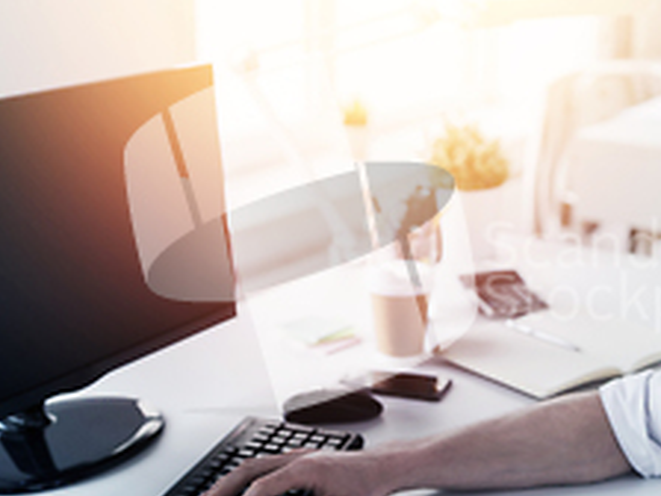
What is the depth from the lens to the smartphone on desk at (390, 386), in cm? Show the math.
Edges: (342, 380), (449, 391)
True size parallel to the image plane ≈ 13.6 cm
Size in pixels = √((449 − 342)² + (391 − 380)²) = 108 px
Focal length ≈ 1180 px
Distance = focal length × true size ÷ size in pixels = 1180 × 13.6 ÷ 108 = 148.6 cm
